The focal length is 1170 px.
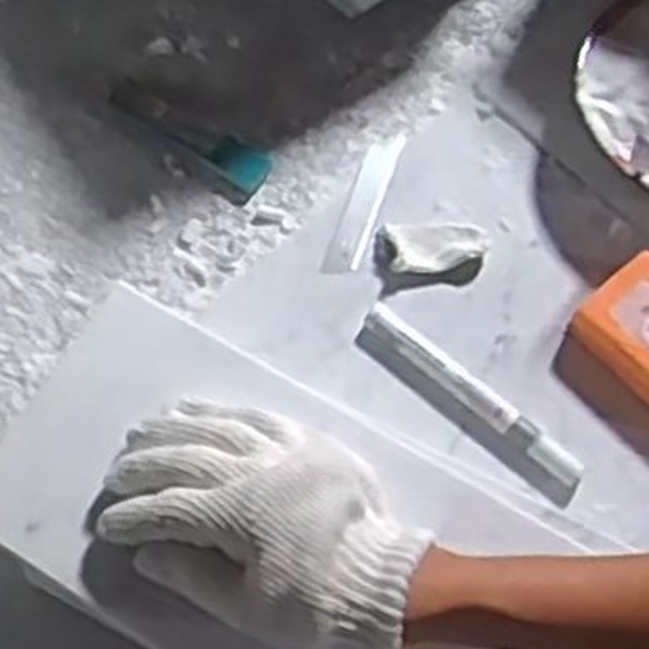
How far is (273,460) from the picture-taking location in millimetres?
552

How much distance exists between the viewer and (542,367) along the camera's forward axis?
0.687 metres

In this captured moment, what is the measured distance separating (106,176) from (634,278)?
0.321 metres

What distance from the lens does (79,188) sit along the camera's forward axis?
2.371 ft

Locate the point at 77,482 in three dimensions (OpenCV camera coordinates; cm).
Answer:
(-12.4, 8.0, 58.0)

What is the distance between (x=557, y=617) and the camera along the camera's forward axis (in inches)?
19.90

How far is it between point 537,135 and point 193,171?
21.9cm

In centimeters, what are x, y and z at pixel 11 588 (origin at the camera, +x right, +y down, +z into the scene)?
(-16.0, 13.5, 58.9)

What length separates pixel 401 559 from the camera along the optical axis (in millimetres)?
538

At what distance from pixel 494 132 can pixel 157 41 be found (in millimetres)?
229

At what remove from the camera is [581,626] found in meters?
0.503

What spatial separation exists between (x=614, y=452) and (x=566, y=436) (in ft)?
0.089

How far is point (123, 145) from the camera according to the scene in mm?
740

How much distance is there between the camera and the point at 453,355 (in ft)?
2.249

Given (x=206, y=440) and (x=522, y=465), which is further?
(x=522, y=465)

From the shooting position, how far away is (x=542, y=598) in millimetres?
514

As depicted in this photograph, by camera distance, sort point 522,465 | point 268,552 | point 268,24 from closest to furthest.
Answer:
point 268,552 < point 522,465 < point 268,24

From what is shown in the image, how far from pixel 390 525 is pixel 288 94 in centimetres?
32.8

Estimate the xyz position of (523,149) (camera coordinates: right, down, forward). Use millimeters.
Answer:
(124, -111, 757)

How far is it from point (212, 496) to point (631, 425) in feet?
0.870

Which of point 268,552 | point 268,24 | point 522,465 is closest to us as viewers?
point 268,552

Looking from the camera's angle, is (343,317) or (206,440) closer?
(206,440)

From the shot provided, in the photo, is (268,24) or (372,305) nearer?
(372,305)
